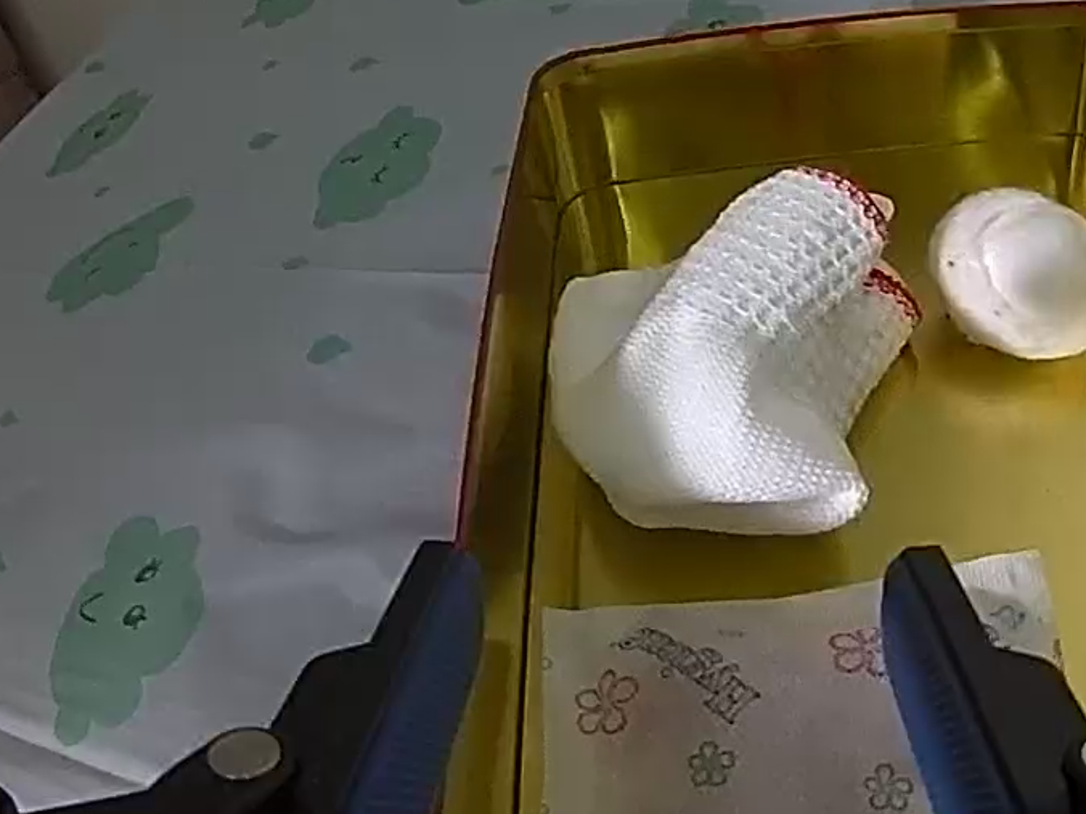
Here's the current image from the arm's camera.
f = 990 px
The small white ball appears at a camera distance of 21.8 cm.
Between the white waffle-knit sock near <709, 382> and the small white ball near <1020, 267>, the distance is 8.2 cm.
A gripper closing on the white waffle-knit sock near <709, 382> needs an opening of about 8.0 cm.
